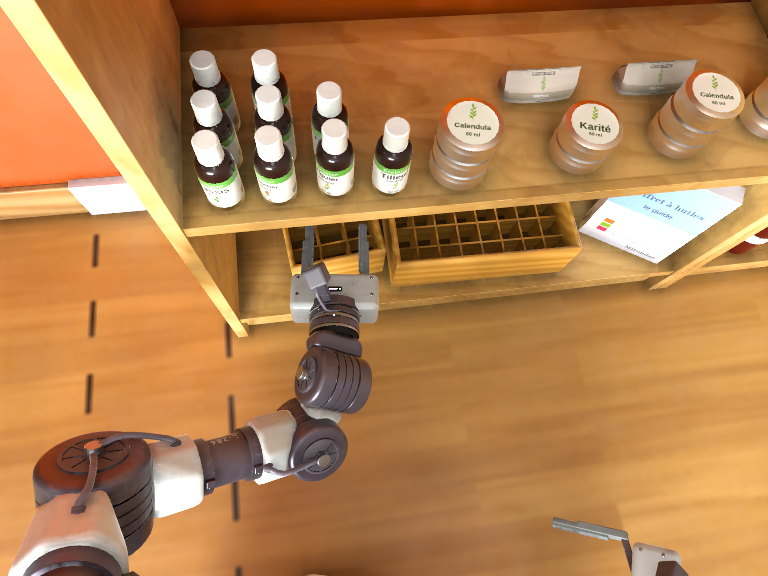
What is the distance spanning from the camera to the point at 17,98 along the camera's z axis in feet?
2.36

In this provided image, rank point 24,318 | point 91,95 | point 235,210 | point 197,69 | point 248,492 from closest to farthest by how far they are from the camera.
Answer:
point 91,95
point 197,69
point 235,210
point 248,492
point 24,318

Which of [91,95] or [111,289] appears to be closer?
[91,95]

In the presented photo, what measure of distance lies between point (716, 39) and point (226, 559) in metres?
1.02

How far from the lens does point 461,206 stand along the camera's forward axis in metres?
0.58

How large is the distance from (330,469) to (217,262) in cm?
31.2

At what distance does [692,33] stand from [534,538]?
30.58 inches

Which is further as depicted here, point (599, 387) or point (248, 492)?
point (599, 387)

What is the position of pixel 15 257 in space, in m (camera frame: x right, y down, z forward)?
(-0.666, -0.055, 0.945)

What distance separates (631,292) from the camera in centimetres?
101.4

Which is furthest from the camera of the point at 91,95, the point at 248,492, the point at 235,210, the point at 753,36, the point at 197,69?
the point at 248,492

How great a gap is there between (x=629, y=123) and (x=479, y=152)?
0.803ft

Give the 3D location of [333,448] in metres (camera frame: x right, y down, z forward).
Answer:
(-0.058, 0.184, 0.599)

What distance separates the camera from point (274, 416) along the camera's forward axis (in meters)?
0.60

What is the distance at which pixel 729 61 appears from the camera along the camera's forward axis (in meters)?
0.68

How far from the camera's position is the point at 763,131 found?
630mm

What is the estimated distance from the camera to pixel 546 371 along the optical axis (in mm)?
946

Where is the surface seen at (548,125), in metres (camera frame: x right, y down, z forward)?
(0.196, -0.193, 0.623)

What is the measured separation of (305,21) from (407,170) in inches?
11.18

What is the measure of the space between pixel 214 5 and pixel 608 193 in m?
0.52

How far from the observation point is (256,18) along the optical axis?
65.2cm

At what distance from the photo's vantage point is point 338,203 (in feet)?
1.86
